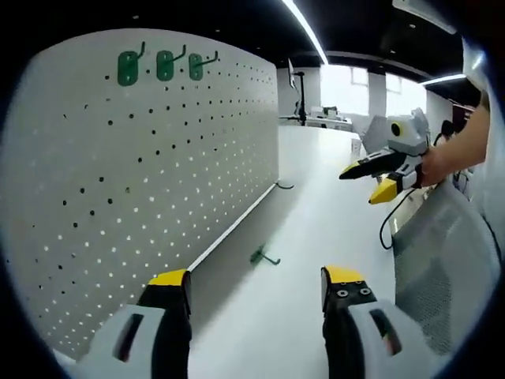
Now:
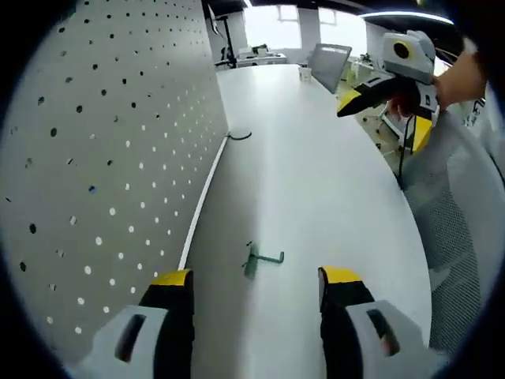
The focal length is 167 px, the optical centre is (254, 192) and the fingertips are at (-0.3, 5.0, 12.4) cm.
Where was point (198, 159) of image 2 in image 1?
[237, 190]
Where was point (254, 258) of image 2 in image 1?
[261, 255]
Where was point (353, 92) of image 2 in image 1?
[355, 163]
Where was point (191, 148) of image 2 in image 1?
[234, 180]
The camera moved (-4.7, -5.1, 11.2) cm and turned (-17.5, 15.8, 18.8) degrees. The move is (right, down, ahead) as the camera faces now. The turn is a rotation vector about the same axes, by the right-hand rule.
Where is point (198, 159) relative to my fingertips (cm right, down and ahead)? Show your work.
Same point in image 1: (237, 190)
Lens distortion: too large to triangulate
Depth by eye ~ 24.2 cm
Right of the camera ~ -8.6 cm
Down from the camera ~ -5.1 cm
From the fingertips = (right, down, depth) - fingertips = (-8.6, -5.1, 24.2) - (-0.3, 5.0, 12.4) = (-8.3, -10.1, 11.8) cm
Would the fingertips close on that exact spot? no
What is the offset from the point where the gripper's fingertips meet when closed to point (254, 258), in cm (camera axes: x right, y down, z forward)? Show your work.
Same point in image 1: (261, 255)
Lens distortion: small
With the camera's turn undone = (261, 255) rotated by (17.5, -15.8, -18.8) degrees = (227, 204)
Shift in y = 204 - 258 = -54 px
Pixels from centre = 204 - 192 = 12 px
Depth = (focal length * move down - pixels from centre * move ahead) / shift = (167 * (-5.1) - 12 * 11.2) / (-54) = (-851.7 - 134.4) / (-54) = -986.1 / (-54) = 18.3 cm
Right of the camera ~ 0.0 cm
Down from the camera ~ 7.6 cm
From the fingertips = (right, down, depth) - fingertips = (0.0, 7.6, 18.3) - (-0.3, 5.0, 12.4) = (0.3, 2.6, 5.9) cm
Would the fingertips close on that exact spot? no
